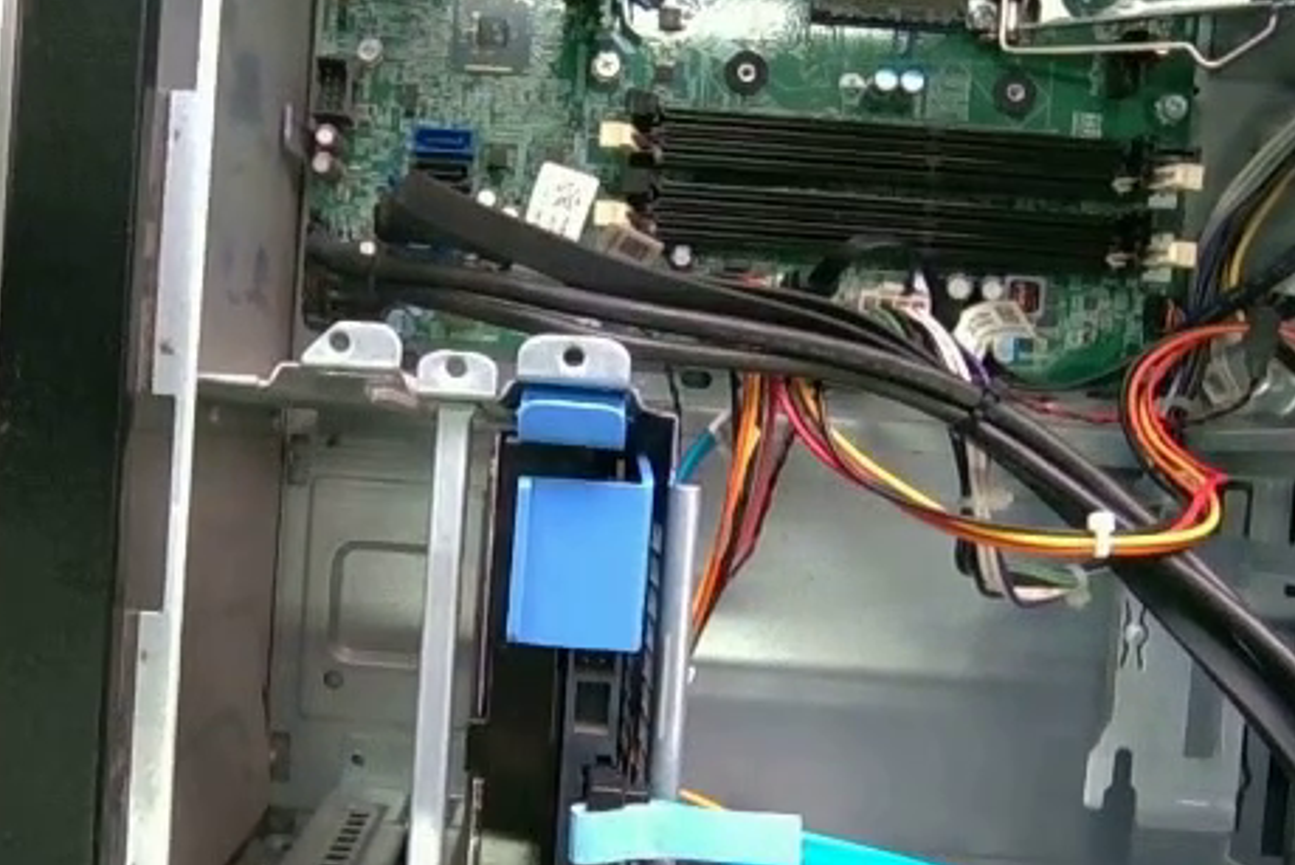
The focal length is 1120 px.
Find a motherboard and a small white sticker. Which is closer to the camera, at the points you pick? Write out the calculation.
Motherboard: pixel (674, 15), depth ~ 30.9 cm
Small white sticker: pixel (561, 198), depth ~ 24.5 cm
Compare the depths: 24.5 < 30.9
Closer to the camera: small white sticker
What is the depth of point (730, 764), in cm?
33.4
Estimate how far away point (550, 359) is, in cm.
17.3
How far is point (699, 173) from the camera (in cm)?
30.7
